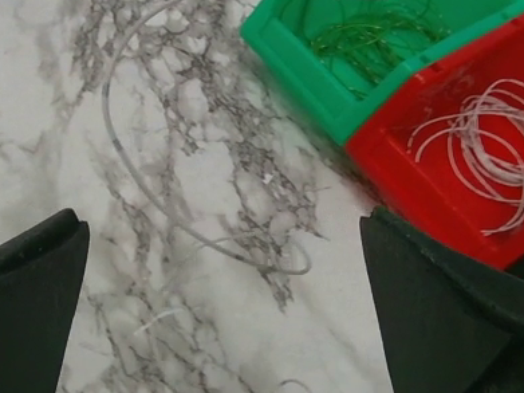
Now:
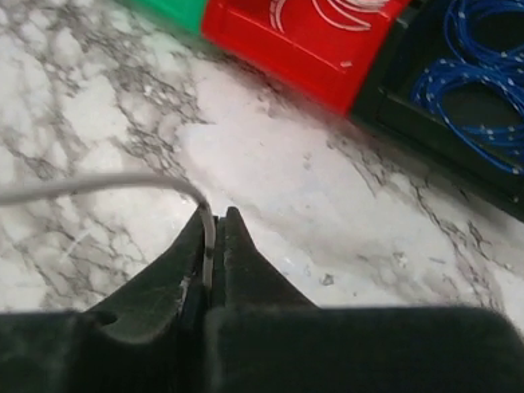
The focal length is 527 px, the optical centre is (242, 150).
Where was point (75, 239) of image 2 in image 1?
[157, 314]
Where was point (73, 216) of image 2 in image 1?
[159, 286]
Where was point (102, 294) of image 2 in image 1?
[173, 389]
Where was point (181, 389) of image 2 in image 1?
on the gripper
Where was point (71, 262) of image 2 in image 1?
[147, 339]
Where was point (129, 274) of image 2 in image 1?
[206, 375]
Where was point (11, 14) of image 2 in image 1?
[143, 41]
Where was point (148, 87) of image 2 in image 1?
[268, 175]
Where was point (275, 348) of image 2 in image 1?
on the gripper
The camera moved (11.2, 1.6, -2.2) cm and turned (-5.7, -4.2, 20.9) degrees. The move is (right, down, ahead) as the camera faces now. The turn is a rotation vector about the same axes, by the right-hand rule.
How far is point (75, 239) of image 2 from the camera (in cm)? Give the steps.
In image 1: (157, 314)
Lens distortion: small
With the camera's turn undone = (157, 314) rotated by (5.7, 4.2, -20.9) degrees = (250, 270)
Parallax in x = 250 − 75 = 175 px
Pixels from centre = 250 − 242 = 8 px
Depth = (focal length × move right − pixels from centre × move ahead) ÷ parallax = (527 × 11.2 − 8 × (-2.2)) ÷ 175 = (5902.4 − (-17.6)) ÷ 175 = 5920 ÷ 175 = 33.8 cm
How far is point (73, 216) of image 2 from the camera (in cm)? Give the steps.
In image 1: (159, 286)
Lens distortion: small
With the camera's turn undone = (159, 286) rotated by (5.7, 4.2, -20.9) degrees = (242, 245)
Parallax in x = 242 − 73 = 169 px
Pixels from centre = 242 − 242 = 0 px
Depth = (focal length × move right − pixels from centre × move ahead) ÷ parallax = (527 × 11.2 − 0 × (-2.2)) ÷ 169 = (5902.4 − 0) ÷ 169 = 5902.4 ÷ 169 = 34.9 cm
